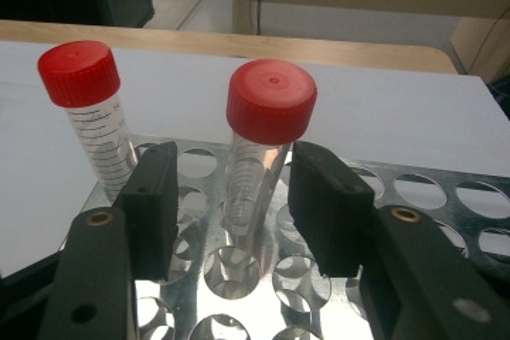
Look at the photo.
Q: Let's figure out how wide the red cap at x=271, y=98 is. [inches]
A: 0.7 inches
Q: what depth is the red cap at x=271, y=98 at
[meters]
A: 0.069 meters
